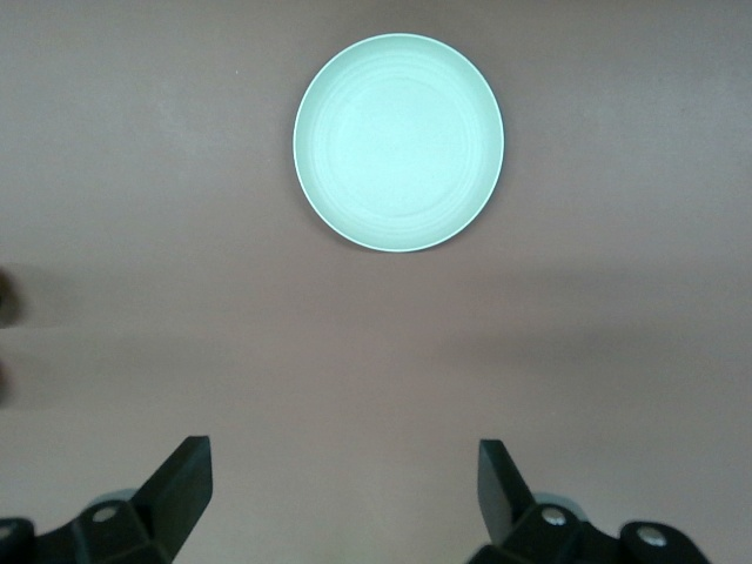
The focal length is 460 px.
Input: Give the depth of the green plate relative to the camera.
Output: roughly 0.505 meters
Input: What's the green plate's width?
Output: roughly 0.228 meters
